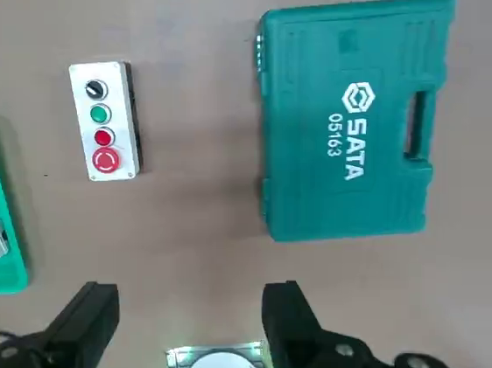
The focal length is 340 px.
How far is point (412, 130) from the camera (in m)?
0.523
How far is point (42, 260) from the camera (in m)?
0.638
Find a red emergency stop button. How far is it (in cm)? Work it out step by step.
Position in the image: (105, 158)
Endpoints: (92, 159), (119, 159)
Size in pixels = 119 − 92 = 27 px
Physical size ≈ 3.8 cm
Depth = focal length × physical size ÷ size in pixels = 340 × 3.8 ÷ 27 = 47.9 cm
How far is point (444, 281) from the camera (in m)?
0.657
